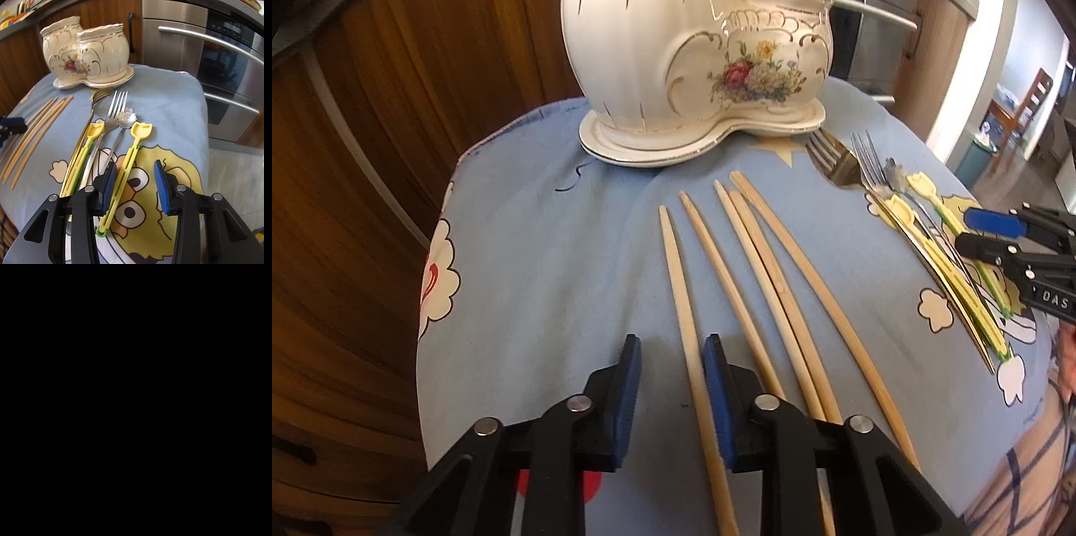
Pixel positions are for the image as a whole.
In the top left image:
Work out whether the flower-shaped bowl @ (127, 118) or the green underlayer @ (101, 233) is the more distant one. The flower-shaped bowl.
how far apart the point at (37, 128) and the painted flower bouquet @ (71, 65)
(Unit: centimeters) 12.5 cm.
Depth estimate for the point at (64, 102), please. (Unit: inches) 8.1 in.
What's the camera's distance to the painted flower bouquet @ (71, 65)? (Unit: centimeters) 18.2 cm.
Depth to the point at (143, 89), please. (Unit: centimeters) 21.4 cm.
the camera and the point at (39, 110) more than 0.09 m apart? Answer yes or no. Yes.
